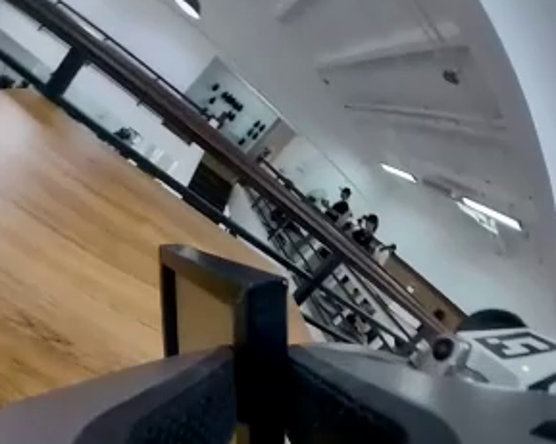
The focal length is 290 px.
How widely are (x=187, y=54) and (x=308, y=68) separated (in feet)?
7.911

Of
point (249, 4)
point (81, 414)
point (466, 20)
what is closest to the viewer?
point (81, 414)

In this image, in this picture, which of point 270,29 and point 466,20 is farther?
point 270,29

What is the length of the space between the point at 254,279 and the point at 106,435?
0.066m

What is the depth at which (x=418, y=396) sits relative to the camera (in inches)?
2.67

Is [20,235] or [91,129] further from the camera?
[91,129]

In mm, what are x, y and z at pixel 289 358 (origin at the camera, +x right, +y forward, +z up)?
(5, 102, -50)

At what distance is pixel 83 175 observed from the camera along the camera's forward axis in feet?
1.697

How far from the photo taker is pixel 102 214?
0.478m

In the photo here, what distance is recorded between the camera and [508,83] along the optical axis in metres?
1.178

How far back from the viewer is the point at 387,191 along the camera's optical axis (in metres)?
5.881

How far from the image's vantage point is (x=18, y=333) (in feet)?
0.682

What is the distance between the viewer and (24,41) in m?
3.452

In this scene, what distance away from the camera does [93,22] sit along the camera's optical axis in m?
4.018

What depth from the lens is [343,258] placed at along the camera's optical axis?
1276 millimetres

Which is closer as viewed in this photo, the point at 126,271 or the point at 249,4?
the point at 126,271

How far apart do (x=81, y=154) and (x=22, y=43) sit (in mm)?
5793

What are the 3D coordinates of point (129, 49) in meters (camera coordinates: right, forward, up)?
(-2.749, 4.491, 3.262)

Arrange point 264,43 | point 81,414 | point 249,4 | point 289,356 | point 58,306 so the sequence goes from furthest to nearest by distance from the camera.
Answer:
point 264,43
point 249,4
point 58,306
point 289,356
point 81,414

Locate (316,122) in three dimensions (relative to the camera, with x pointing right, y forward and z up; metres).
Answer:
(0.812, 5.762, 2.061)

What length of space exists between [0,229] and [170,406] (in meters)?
0.371

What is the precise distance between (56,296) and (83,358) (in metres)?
0.083

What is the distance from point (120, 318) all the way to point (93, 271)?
7.9cm
